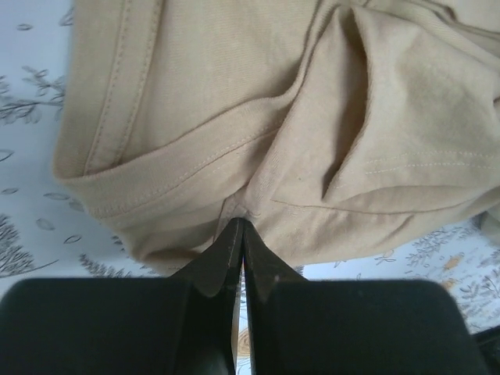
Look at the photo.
(1) Could you work out how far sideways the hand has to go to line up with the tan cloth seen at (234, 102)? Give it in centimetres. Reply in plain English.
Solution: I'd say 0.2 centimeters to the left.
(2) find the forward offset of the tan cloth seen at (234, 102) from the fingertips along the approach axis
Give it in centimetres. Reply in plain English.
Solution: Still 2.2 centimeters.
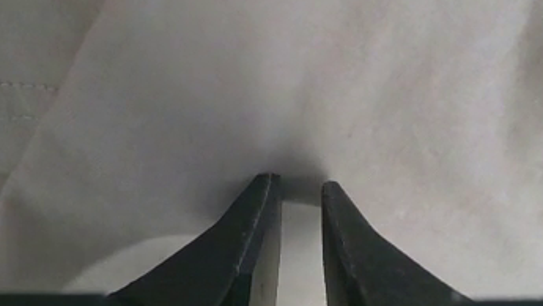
(3) Could you work out how far sideways the hand has to go to line up with the tan cloth seen at (331, 18)? Give it in centimetres. Reply in plain English.
Solution: I'd say 0.7 centimeters to the right.
(4) find the forward offset of the tan cloth seen at (331, 18) from the fingertips along the approach axis
Give it in centimetres. Reply in plain English.
Solution: Still 2.0 centimeters.
